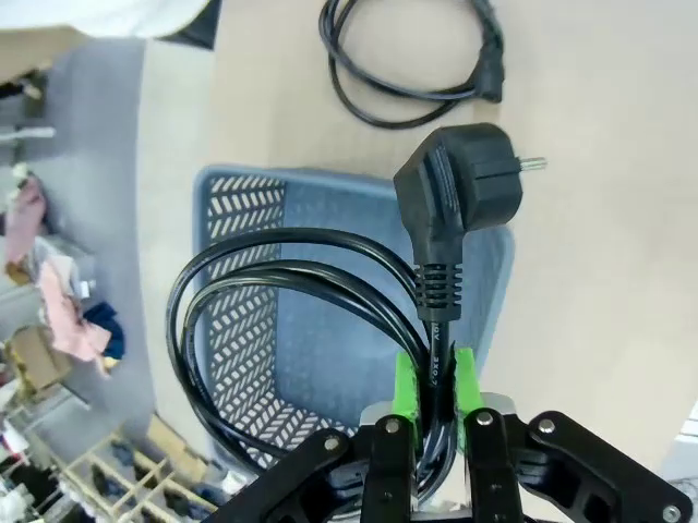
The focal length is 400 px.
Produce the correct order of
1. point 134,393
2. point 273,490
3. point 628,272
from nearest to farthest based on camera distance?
point 273,490 → point 628,272 → point 134,393

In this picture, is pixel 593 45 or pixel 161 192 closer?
pixel 593 45

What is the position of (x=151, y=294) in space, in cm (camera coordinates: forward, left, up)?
(183.2, 100.8, -13.6)

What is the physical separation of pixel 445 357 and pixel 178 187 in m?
1.68

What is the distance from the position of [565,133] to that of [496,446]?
0.29 meters

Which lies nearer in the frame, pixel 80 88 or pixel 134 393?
pixel 80 88

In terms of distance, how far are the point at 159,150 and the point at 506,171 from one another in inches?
69.56

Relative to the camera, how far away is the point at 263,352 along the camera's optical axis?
42.0 cm

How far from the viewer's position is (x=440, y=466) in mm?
143

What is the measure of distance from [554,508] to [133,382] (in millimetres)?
2402

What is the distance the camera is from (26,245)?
1.88 metres

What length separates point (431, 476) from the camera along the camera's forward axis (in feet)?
0.47

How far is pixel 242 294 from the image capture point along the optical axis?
0.36 m

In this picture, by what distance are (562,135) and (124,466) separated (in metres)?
3.07

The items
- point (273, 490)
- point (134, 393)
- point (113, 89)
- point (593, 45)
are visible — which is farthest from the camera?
point (134, 393)

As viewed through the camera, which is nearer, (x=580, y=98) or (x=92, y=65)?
(x=580, y=98)

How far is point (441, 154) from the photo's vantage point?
0.378ft

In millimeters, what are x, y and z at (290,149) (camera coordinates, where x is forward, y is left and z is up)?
(375, 58, 116)

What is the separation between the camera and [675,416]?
304 mm

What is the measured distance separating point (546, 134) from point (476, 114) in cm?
6.3

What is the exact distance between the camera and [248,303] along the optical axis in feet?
1.22

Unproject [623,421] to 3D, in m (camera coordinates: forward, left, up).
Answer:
(0.329, -0.292, -0.164)

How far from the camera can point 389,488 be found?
0.08m
